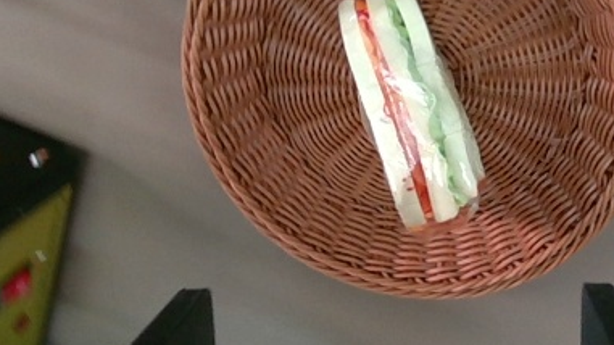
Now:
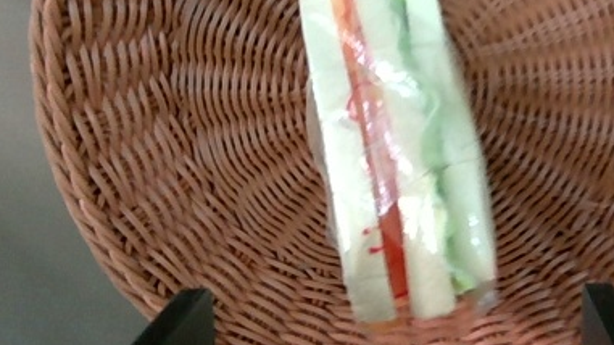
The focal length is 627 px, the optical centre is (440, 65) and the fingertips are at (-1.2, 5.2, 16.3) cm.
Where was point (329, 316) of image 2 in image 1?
[396, 235]
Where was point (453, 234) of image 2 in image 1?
[452, 175]
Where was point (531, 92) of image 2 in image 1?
[503, 73]
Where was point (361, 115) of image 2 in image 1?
[392, 113]
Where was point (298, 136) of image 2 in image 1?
[357, 122]
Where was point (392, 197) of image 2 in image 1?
[416, 158]
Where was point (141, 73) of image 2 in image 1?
[249, 97]
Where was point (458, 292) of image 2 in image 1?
[459, 205]
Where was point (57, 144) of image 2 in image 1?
[211, 151]
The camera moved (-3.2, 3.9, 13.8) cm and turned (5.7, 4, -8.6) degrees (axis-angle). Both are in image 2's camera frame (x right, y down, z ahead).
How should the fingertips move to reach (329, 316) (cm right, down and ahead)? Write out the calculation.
Match in image 1: (396, 235)
Lens distortion: small
Corrected for the turn = (396, 235) rotated by (-5.7, -4, 8.6) degrees = (319, 293)
Disparity in y = 293 - 316 = -23 px
Pixels from centre = 293 - 65 = 228 px
Depth = (focal length * move down - pixels from centre * move ahead) / disparity = (627 * 3.9 - 228 * 13.8) / (-23) = (2445.3 - 3146.4) / (-23) = -701.1 / (-23) = 30.5 cm
Right of the camera = (x - centre x) * depth / focal length = (329 - 440) * 30.5 / 627 = -5.4 cm
Down from the camera = (y - centre y) * depth / focal length = (316 - 65) * 30.5 / 627 = 12.2 cm
Offset = (right, down, depth) - fingertips = (-5.4, 12.2, 30.5) - (-1.2, 5.2, 16.3) = (-4.2, 7.0, 14.2) cm
Would closing now pinch that exact spot? no
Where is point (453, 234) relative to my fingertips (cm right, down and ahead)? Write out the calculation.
Match in image 1: (452, 175)
Lens distortion: small
Corrected for the turn = (452, 175) rotated by (-5.7, -4, 8.6) degrees = (386, 238)
Disparity in x = 386 - 453 = -67 px
Pixels from centre = 386 - 440 = -54 px
Depth = (focal length * move right - pixels from centre * move ahead) / disparity = (627 * (-3.2) - (-54) * 13.8) / (-67) = (-2006.4 - (-745.2)) / (-67) = -1261.2 / (-67) = 18.8 cm
Right of the camera = (x - centre x) * depth / focal length = (453 - 440) * 18.8 / 627 = 0.4 cm
Down from the camera = (y - centre y) * depth / focal length = (234 - 65) * 18.8 / 627 = 5.1 cm
Offset = (right, down, depth) - fingertips = (0.4, 5.1, 18.8) - (-1.2, 5.2, 16.3) = (1.6, -0.1, 2.5) cm
Would closing now pinch that exact spot? no
